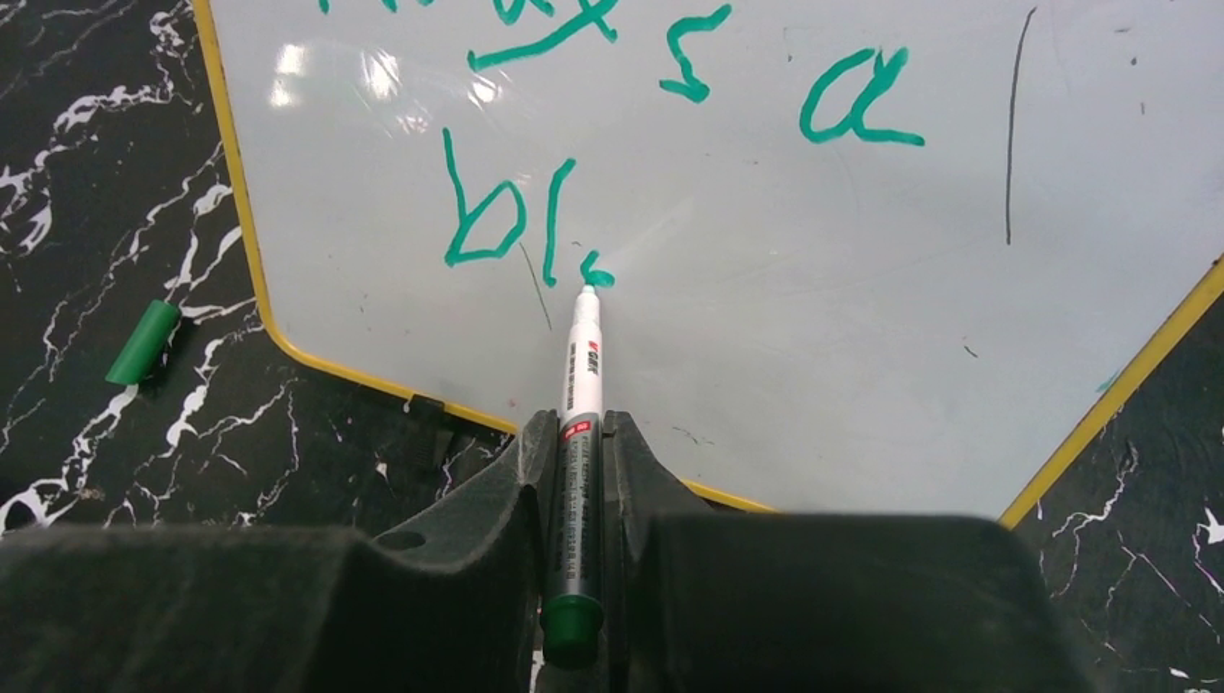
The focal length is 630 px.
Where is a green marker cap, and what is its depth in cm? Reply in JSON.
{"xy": [146, 342], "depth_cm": 28.5}
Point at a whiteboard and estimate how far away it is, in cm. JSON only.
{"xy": [898, 238], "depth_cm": 16.9}
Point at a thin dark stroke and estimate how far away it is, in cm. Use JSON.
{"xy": [1009, 184], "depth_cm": 15.3}
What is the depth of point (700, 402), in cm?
22.1
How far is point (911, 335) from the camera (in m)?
0.18
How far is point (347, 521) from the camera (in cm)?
26.6
